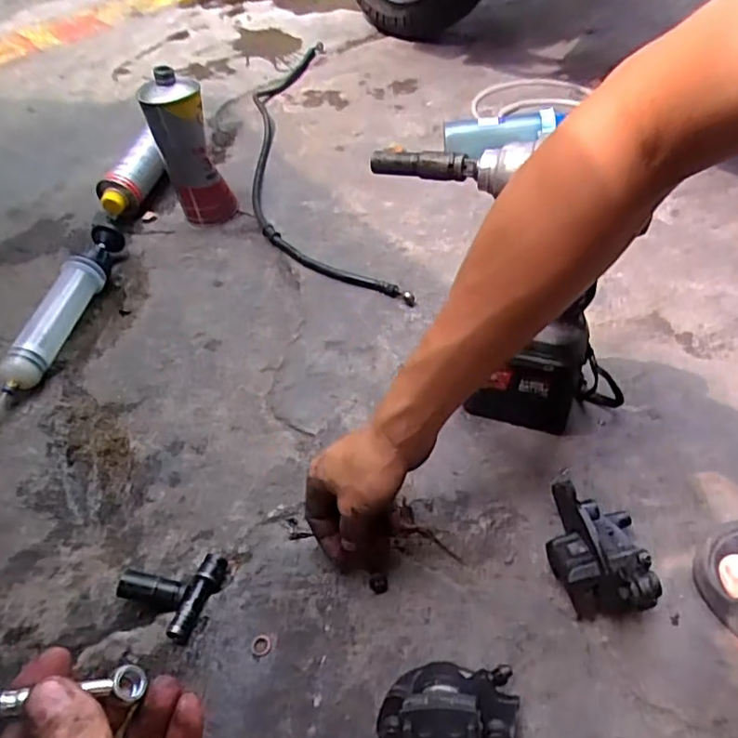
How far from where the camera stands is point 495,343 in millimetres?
394

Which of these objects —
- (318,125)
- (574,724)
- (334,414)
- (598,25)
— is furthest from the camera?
(598,25)

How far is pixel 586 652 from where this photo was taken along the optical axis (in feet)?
1.55

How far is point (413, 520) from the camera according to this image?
0.56 metres

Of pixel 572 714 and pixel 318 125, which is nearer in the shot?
pixel 572 714

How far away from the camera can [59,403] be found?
687 millimetres

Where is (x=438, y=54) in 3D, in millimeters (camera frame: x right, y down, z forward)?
(137, -622, 1196)

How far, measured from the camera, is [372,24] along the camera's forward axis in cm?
124.7

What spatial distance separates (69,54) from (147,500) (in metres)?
1.12

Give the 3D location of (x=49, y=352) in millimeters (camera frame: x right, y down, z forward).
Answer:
(-374, -19, 708)

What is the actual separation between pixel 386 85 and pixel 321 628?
0.98 m

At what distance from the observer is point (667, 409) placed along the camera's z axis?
61.4 cm

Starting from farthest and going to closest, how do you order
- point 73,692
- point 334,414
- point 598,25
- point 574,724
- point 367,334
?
1. point 598,25
2. point 367,334
3. point 334,414
4. point 574,724
5. point 73,692

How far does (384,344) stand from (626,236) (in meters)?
0.39

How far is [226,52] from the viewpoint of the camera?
1.23 meters

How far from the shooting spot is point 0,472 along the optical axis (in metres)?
0.63

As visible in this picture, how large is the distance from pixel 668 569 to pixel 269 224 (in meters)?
0.65

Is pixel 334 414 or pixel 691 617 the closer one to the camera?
pixel 691 617

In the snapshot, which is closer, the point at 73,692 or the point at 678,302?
the point at 73,692

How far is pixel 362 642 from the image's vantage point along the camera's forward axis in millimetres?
491

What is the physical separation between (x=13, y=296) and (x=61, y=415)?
9.13 inches

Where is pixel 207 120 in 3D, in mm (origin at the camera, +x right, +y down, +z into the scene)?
(-292, -451, 1096)

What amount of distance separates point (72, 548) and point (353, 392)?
0.32 meters
